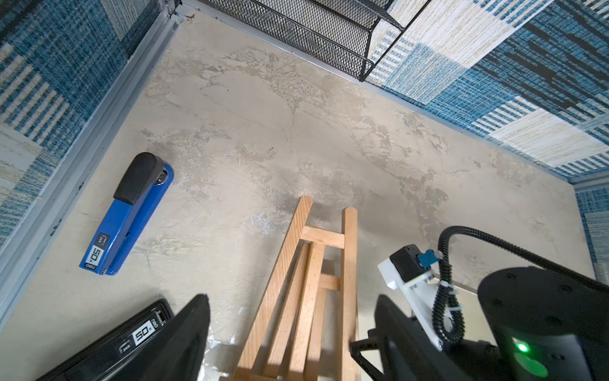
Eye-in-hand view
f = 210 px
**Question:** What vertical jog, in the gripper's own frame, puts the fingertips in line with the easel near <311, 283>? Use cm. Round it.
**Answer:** down 16 centimeters

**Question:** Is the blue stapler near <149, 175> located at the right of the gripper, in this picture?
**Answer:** no

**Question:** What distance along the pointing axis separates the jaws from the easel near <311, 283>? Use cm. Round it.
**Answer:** 14 centimeters

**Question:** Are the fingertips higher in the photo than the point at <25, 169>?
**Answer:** no

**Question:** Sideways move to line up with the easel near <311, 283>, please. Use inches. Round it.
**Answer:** right 1 inch

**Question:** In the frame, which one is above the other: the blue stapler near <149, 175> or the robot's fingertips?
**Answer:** the blue stapler near <149, 175>

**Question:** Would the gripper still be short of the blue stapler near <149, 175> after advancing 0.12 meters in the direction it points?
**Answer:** yes

